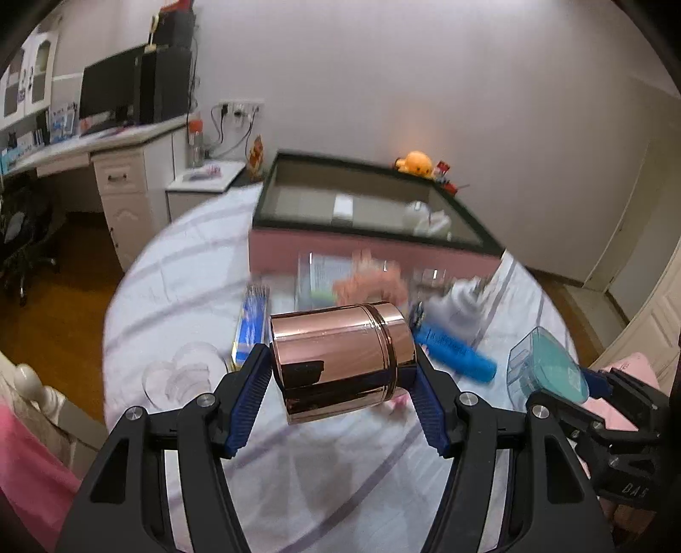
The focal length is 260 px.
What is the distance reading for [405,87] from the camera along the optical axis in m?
1.053

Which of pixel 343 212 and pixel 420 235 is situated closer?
pixel 420 235

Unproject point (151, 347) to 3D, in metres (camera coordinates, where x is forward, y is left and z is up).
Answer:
(0.157, 0.136, -0.050)

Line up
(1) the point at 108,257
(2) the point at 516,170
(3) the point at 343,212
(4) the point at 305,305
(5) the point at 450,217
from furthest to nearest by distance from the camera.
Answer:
(2) the point at 516,170, (1) the point at 108,257, (5) the point at 450,217, (3) the point at 343,212, (4) the point at 305,305

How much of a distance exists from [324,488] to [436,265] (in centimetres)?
23.2

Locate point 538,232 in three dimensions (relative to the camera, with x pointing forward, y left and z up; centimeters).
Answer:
(164.4, -167.5, 39.5)

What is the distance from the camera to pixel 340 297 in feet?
0.578

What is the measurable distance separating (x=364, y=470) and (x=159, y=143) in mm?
1223

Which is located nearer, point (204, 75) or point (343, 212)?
point (343, 212)

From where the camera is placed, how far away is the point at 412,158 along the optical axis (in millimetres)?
1159

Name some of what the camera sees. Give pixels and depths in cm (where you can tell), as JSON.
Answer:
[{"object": "shiny copper can", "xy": [340, 361], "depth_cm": 9.0}, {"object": "blue-gold box", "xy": [251, 323], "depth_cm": 18.3}, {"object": "blue tube", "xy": [455, 353], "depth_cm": 19.9}, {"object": "monitor", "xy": [115, 97]}]

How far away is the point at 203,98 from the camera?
3.334ft

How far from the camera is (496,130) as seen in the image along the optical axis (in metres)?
1.168

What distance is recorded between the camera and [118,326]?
161 mm

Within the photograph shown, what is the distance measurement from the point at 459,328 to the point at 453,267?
83mm

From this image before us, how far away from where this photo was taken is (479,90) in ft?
3.336

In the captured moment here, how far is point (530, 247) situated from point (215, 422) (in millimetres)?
2411

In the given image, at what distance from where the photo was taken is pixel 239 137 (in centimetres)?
118.1
